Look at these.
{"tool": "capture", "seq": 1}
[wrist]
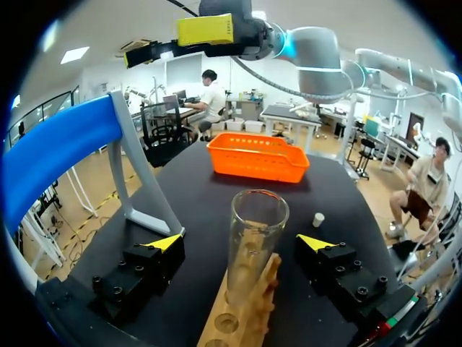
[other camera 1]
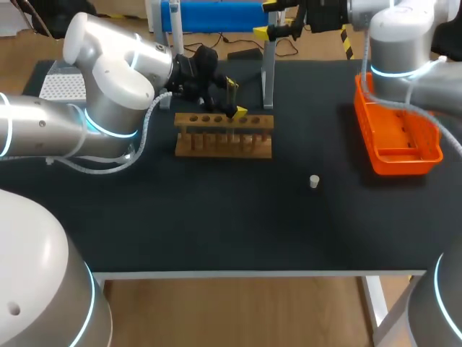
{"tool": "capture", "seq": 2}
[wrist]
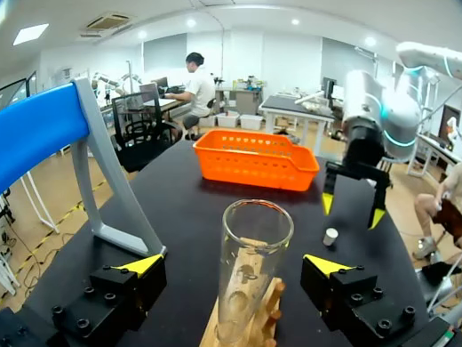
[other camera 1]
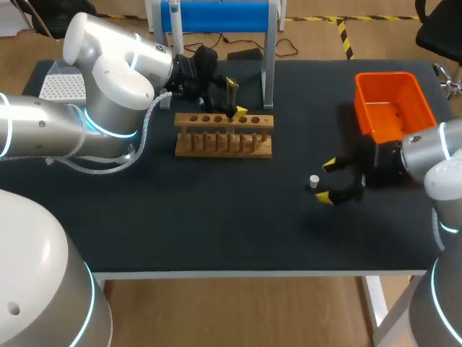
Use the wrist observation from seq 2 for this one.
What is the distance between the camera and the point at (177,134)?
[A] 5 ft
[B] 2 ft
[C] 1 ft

A

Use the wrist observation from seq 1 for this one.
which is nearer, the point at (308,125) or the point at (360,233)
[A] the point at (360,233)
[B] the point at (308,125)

A

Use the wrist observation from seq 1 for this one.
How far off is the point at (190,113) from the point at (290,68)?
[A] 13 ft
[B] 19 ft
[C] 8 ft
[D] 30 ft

A

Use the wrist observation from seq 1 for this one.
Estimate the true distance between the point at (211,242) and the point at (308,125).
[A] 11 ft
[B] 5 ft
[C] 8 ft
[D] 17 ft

B

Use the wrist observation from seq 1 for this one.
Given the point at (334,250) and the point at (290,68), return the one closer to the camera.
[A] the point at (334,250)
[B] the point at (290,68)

A

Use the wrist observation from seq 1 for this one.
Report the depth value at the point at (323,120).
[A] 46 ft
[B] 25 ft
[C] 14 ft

C

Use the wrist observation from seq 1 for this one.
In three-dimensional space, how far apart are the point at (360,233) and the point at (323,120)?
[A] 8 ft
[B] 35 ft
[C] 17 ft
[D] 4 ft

C

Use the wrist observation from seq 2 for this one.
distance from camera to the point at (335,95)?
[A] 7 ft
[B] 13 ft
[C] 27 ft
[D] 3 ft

B

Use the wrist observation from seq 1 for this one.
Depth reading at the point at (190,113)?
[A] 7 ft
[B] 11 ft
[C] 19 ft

A

